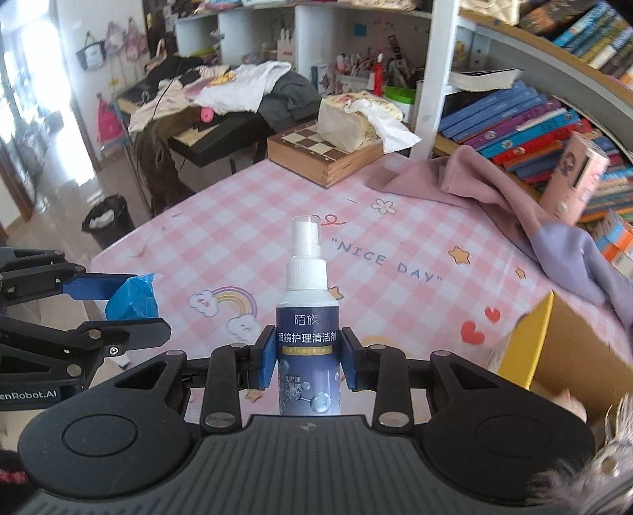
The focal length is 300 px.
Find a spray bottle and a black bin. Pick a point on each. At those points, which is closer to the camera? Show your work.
Spray bottle: at (307, 341), depth ≈ 12.0 cm
Black bin: at (109, 222), depth ≈ 113.8 cm
Comparison: 12.0 < 113.8
Closer: spray bottle
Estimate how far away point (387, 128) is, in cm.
39.8
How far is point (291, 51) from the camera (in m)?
0.708
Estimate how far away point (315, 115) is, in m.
0.621
